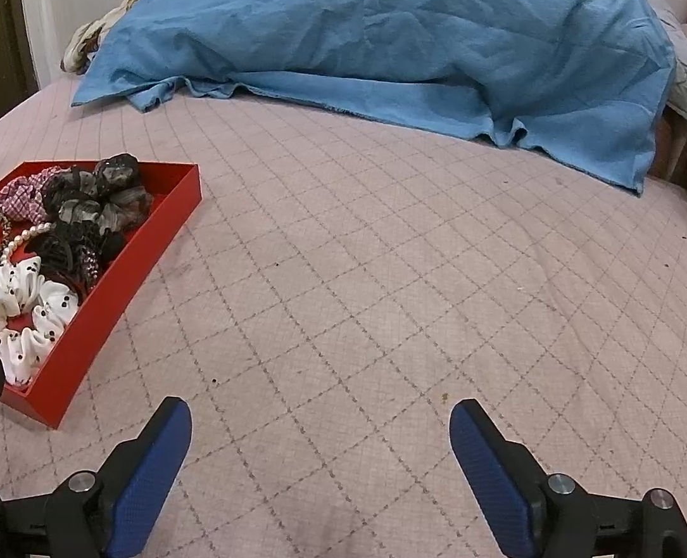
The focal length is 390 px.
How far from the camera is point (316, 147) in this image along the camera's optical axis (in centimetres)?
41.0

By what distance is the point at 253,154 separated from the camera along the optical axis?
39.1 cm

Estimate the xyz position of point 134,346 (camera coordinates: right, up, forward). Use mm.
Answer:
(-126, -40, 209)

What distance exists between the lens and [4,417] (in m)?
0.15

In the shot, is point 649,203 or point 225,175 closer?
point 225,175

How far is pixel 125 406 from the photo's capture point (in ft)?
0.58

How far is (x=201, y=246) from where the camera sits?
281 millimetres

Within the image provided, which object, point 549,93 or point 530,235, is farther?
point 549,93

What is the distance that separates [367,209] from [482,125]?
270mm

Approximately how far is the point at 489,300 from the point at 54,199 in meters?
0.35

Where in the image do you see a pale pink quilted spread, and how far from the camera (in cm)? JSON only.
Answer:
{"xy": [390, 272], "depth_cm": 27.8}

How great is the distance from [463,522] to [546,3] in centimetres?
59.1

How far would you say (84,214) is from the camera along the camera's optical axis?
0.798 ft

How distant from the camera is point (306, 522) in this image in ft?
0.49

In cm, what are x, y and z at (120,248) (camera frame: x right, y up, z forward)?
(-14.8, 2.2, 22.9)

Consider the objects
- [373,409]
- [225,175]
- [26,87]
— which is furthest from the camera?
[26,87]

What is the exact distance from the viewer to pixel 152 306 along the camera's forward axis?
0.768 ft

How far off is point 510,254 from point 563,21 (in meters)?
0.39

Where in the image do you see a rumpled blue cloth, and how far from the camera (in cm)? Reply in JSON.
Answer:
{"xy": [390, 25], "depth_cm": 45.0}
